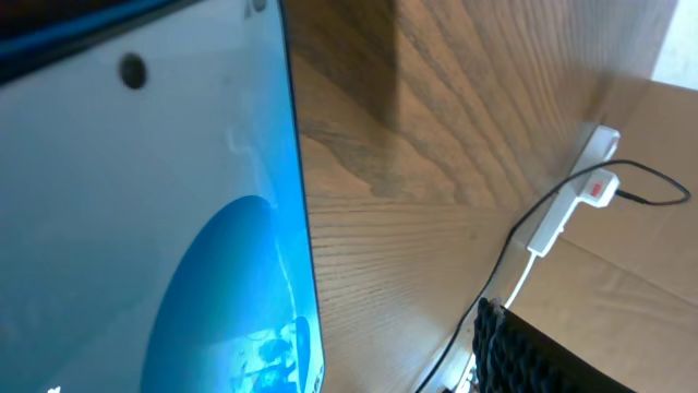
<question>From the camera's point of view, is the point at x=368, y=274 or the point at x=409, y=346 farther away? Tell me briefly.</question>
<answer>The point at x=409, y=346.</answer>
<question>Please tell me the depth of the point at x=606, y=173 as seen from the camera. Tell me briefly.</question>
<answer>About 18.6 inches from the camera.</answer>
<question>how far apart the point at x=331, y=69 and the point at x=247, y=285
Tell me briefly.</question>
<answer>Close to 2.2 inches.</answer>
